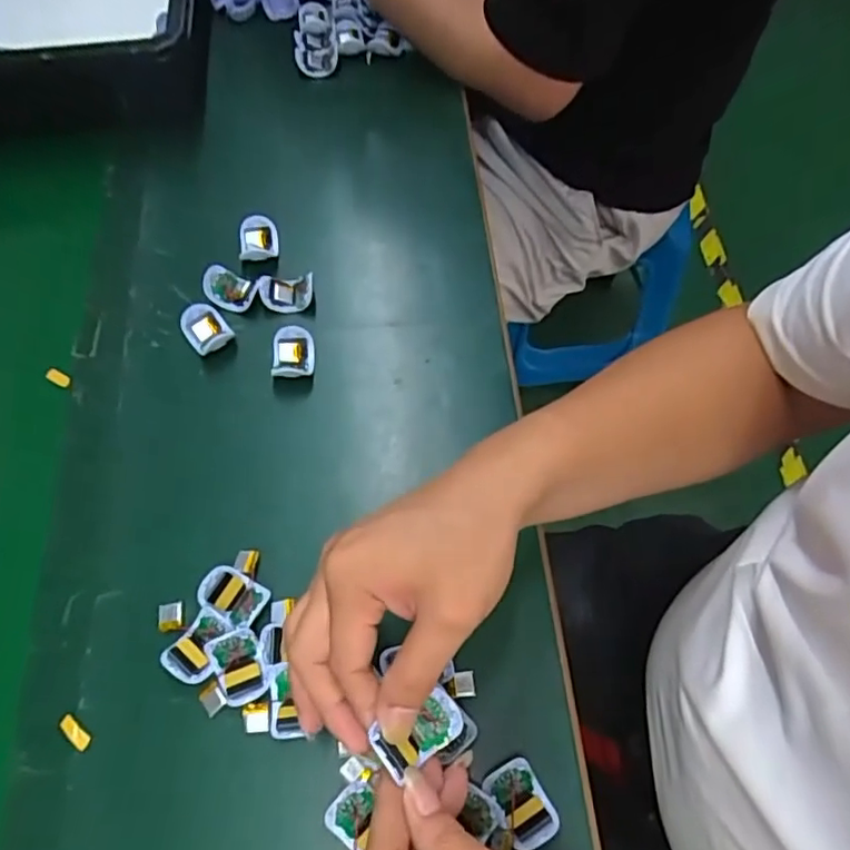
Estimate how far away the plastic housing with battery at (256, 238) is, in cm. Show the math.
Endpoints: (258, 214), (258, 261)
Real size ≈ 4.0 cm
Size in pixels = 261 − 214 = 47 px
Focal length ≈ 660 px
Depth = focal length × real size ÷ size in pixels = 660 × 4.0 ÷ 47 = 56.2 cm
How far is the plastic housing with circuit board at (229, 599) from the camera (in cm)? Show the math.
Endpoints: (202, 578), (260, 614)
Real size ≈ 4.3 cm
Size in pixels = √((260 − 202)² + (614 − 578)²) = 68 px
Depth = focal length × real size ÷ size in pixels = 660 × 4.3 ÷ 68 = 41.7 cm
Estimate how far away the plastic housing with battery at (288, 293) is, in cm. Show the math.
Endpoints: (257, 293), (314, 293)
Real size ≈ 4.5 cm
Size in pixels = 314 − 257 = 57 px
Depth = focal length × real size ÷ size in pixels = 660 × 4.5 ÷ 57 = 52.1 cm
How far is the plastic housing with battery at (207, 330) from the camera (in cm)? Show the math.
Endpoints: (189, 306), (221, 350)
Real size ≈ 4.2 cm
Size in pixels = √((221 − 189)² + (350 − 306)²) = 54 px
Depth = focal length × real size ÷ size in pixels = 660 × 4.2 ÷ 54 = 51.3 cm
